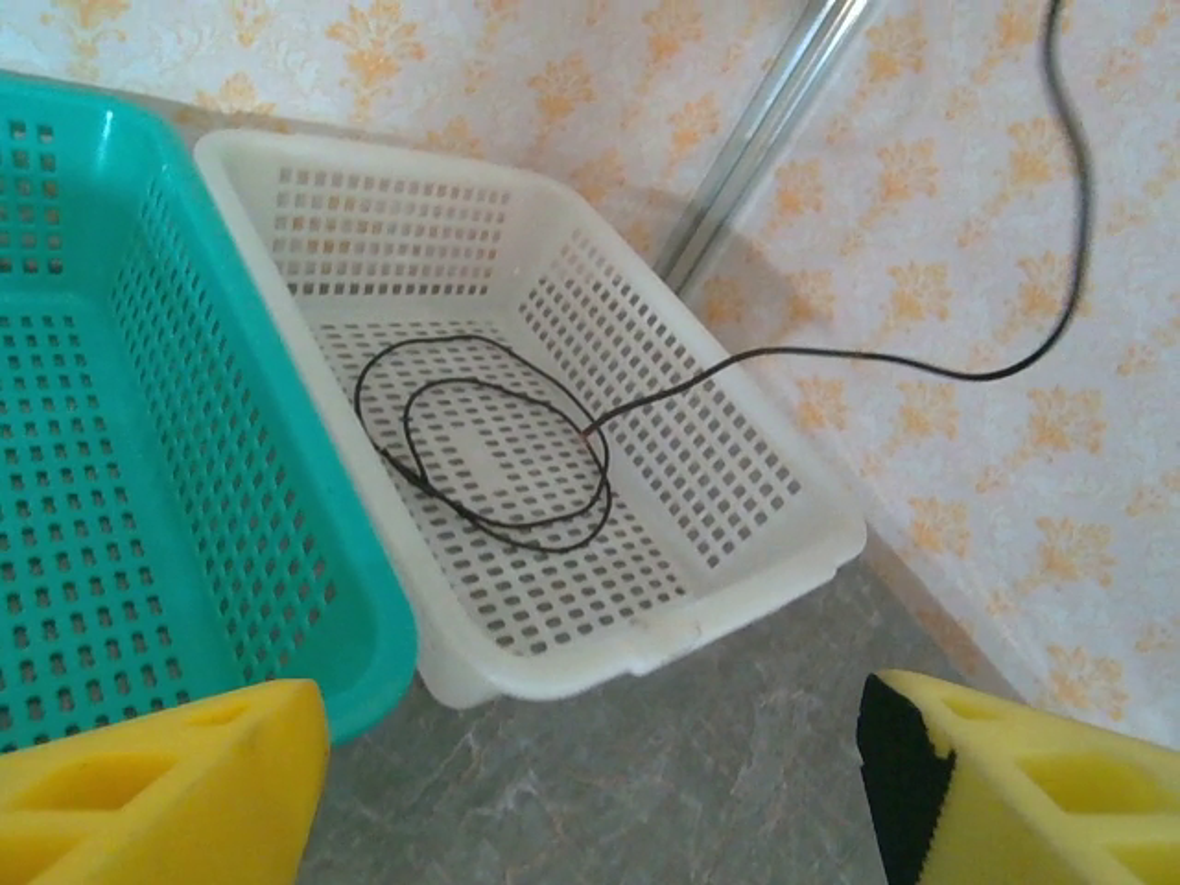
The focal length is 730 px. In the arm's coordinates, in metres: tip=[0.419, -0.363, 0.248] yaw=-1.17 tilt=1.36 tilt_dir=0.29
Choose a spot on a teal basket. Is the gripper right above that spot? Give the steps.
Teal basket: pixel (367, 627)
Spot straight below the gripper: below the picture
Gap right in the picture ≈ -0.015 m
Gap up in the picture ≈ 0.089 m
Picture right, in the arm's axes = (cos(yaw), sin(yaw)) = (cos(-1.17), sin(-1.17)) = (0.390, -0.921)
Picture up, in the arm's axes = (-sin(yaw), cos(yaw)) = (0.921, 0.390)
Move = gap right · picture right + gap up · picture up = -0.015 · (0.390, -0.921) + 0.089 · (0.921, 0.390) = (0.076, 0.049) m
Target = tip + move = (0.419, -0.363) + (0.076, 0.049) = (0.495, -0.314) m
Distance to move = √(0.076² + 0.049²) = 0.090 m
Lined up (within 0.02 m)? 0.090 ≥ 0.02, so no
